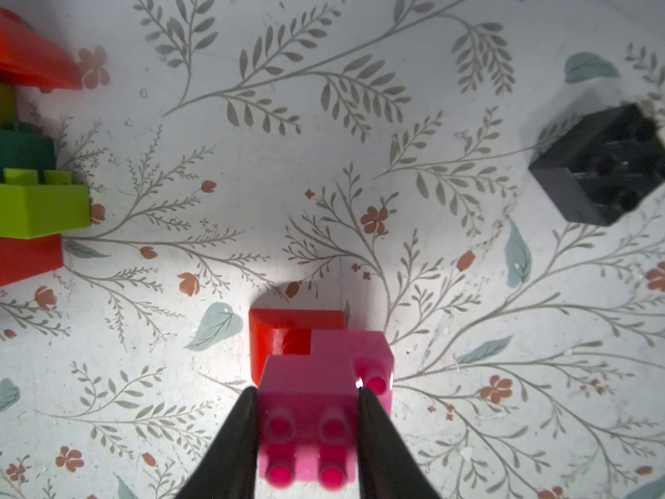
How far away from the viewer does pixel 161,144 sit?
Around 124 mm.
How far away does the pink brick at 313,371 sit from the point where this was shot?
Its depth is about 94 mm.
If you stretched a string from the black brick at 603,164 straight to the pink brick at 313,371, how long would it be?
roughly 133 mm
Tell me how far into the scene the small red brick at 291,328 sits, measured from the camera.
Roughly 130 mm.
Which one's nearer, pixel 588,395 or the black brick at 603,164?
I'd say the black brick at 603,164.
